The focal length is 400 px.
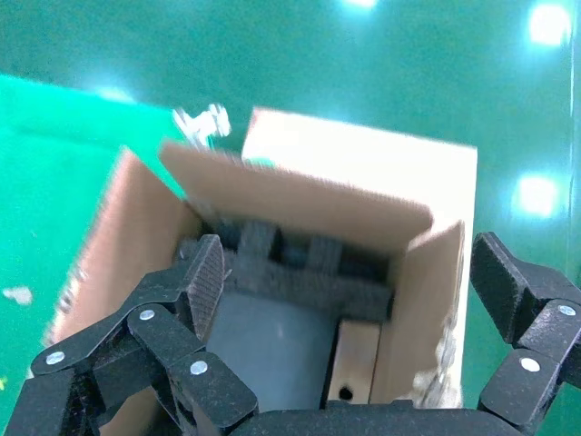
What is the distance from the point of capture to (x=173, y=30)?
0.540m

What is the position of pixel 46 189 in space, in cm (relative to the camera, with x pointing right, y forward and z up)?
(-29.8, 51.0, 3.5)

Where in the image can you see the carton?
(290, 194)

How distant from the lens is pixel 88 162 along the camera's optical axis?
51.4 centimetres

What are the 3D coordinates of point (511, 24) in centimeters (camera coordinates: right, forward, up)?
(30.8, 52.6, 27.0)

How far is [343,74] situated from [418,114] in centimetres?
11.3

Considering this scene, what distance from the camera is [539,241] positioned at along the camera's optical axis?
47.8cm

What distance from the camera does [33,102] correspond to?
1.731 feet

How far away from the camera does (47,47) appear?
53.9 cm

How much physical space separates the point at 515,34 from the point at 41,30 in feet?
2.086

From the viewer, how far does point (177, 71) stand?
0.529 m

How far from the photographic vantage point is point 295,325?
460mm

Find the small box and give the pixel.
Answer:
(354, 359)

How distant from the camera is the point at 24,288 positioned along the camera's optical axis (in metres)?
0.491

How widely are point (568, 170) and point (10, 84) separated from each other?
73.0 cm

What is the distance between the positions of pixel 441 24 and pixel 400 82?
10.5cm
